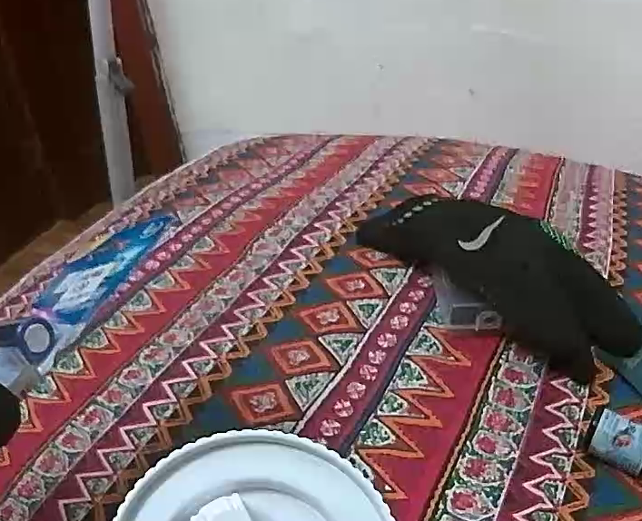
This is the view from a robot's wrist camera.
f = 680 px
Camera-to-surface at x=379, y=381 range? Reply in plain English. Answer: 36.6 cm.
Judge whether the surface at x=526, y=43 lies more than 140 cm away from the camera. Answer yes or no. Answer: no
Depth estimate for the surface at x=515, y=19, please. Reply in plain English. Answer: Estimated at 69.3 cm.
need distance the surface at x=223, y=367 to the surface at x=301, y=506
Reply in plain English. Answer: That's roughly 30.8 cm.
Distance from camera to the surface at x=632, y=245 minus distance to the surface at x=223, y=367: what is it? Reply in plain English. Answer: My estimate is 6.3 cm.
